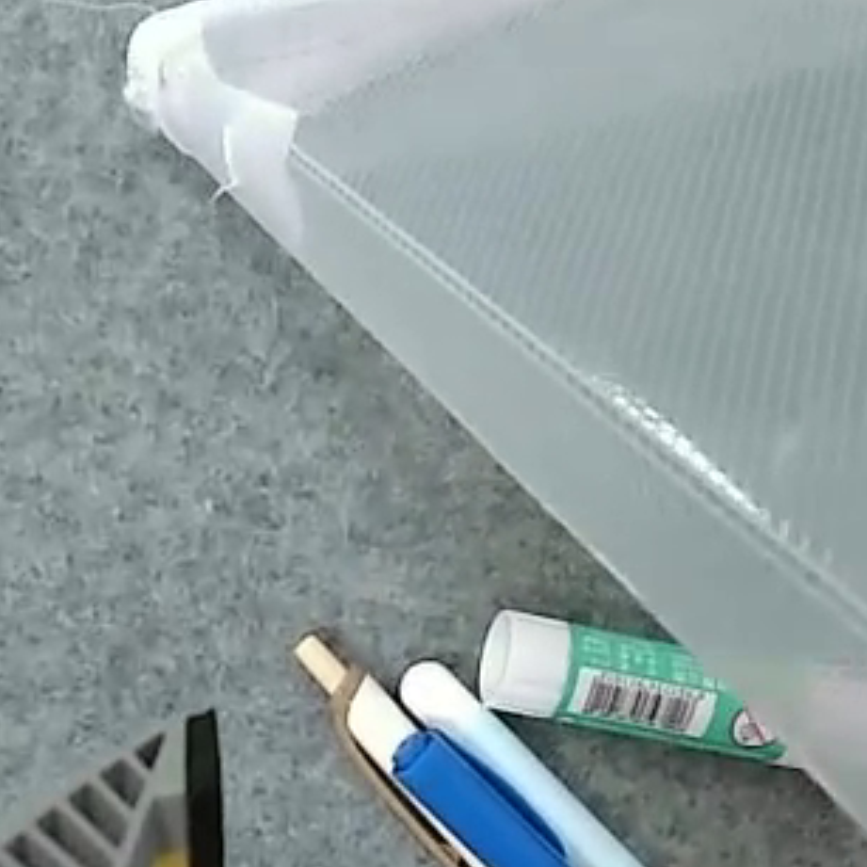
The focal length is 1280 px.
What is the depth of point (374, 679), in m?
0.26
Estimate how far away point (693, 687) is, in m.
0.25
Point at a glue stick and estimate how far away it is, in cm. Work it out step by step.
Location: (619, 684)
Edge pixels: (629, 735), (648, 638)
Span in pixels = √((648 - 629)² + (735 - 638)²) = 99 px
True span ≈ 1.9 cm
Depth = focal length · true span / span in pixels = 1280 · 1.9 / 99 = 24.6 cm
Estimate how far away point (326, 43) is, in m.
0.24
